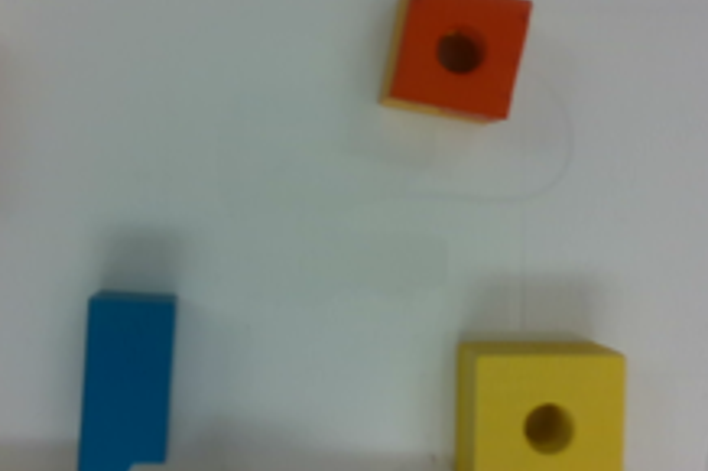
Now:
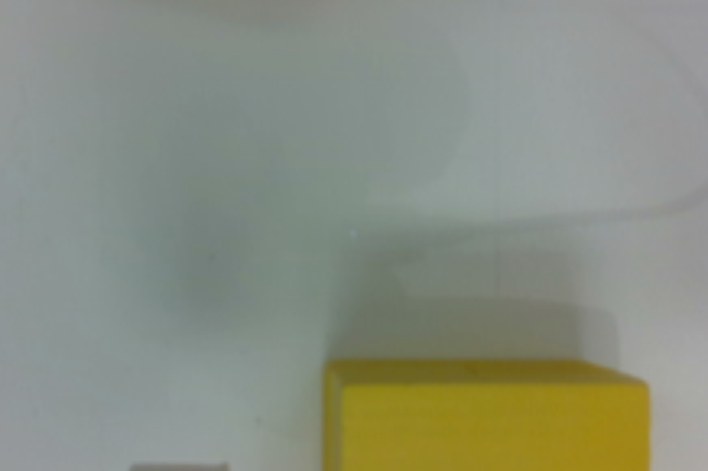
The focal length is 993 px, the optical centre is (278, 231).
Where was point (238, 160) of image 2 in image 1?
[413, 237]
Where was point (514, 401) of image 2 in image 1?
[559, 363]
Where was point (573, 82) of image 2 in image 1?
[589, 197]
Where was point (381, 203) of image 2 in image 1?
[488, 260]
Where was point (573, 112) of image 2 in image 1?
[589, 212]
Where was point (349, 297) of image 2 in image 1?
[470, 309]
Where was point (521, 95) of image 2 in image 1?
[562, 203]
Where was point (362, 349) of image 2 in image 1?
[477, 336]
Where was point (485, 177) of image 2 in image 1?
[543, 246]
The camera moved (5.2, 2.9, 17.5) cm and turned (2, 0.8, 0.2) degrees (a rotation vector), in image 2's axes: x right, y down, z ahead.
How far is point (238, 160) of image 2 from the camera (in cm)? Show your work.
In image 1: (413, 237)
Lens distortion: small
Corrected for the turn = (413, 237) rotated by (-2, -0.8, -0.2) degrees = (399, 271)
Parallax in x = 399 - 238 = 161 px
Pixels from centre = 399 - 278 = 121 px
Depth = (focal length * move right - pixels from centre * move ahead) / parallax = (993 * 5.2 - 121 * 17.5) / 161 = (5163.6 - 2117.5) / 161 = 3046.1 / 161 = 18.9 cm
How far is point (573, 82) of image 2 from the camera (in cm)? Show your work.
In image 1: (589, 197)
Lens distortion: small
Corrected for the turn = (589, 197) rotated by (-2, -0.8, -0.2) degrees = (574, 231)
Parallax in y = 231 - 82 = 149 px
Pixels from centre = 231 - 231 = 0 px
Depth = (focal length * move down - pixels from centre * move ahead) / parallax = (993 * 2.9 - 0 * 17.5) / 149 = (2879.7 - 0) / 149 = 2879.7 / 149 = 19.3 cm
